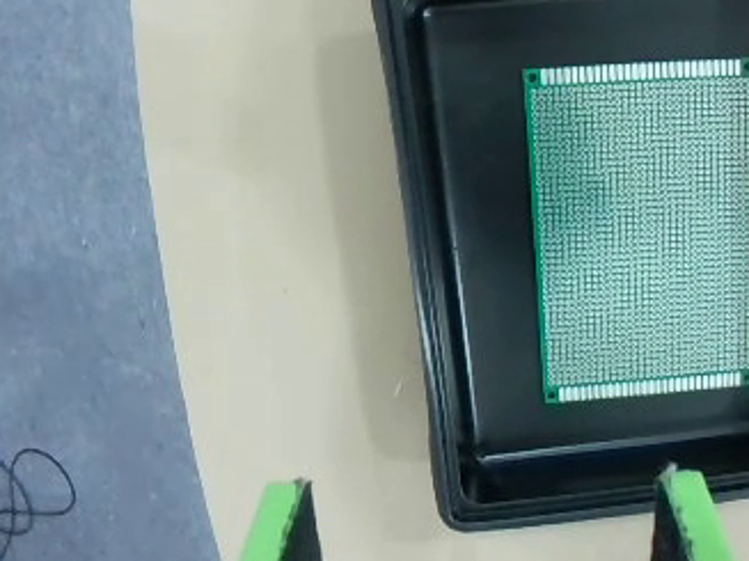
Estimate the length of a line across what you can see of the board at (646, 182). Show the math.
True size ≈ 12.0 cm
Edge pixels: (639, 62), (660, 396)
Apparent size = √((660 − 639)² + (396 − 62)²) = 335 px
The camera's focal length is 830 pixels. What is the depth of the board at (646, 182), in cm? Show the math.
Distance = focal length × true size ÷ apparent size = 830 × 12.0 ÷ 335 = 29.7 cm
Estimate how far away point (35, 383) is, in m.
1.229
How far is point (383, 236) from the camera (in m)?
0.284
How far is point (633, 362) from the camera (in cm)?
29.4
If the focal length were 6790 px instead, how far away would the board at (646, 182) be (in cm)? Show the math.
Distance = focal length × true size ÷ apparent size = 6790 × 12.0 ÷ 335 = 243.2 cm
